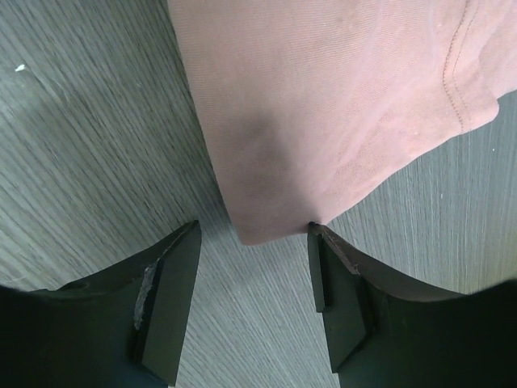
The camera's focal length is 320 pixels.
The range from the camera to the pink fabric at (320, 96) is 13.0 centimeters.
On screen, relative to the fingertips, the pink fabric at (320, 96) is higher.
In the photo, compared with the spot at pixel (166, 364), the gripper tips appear higher.
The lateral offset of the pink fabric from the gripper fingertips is 2.8 centimeters to the right.
